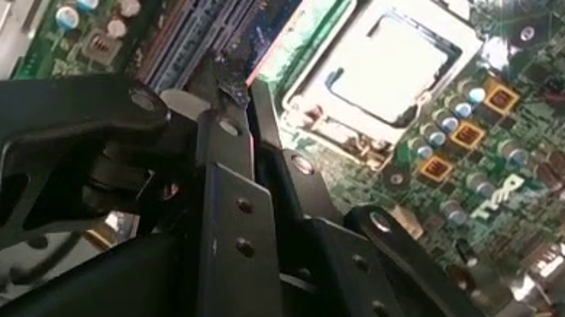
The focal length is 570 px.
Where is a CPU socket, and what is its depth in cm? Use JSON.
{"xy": [402, 47], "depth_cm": 20.7}
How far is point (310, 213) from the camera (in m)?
0.11
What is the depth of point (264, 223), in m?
0.09
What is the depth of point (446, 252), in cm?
26.3
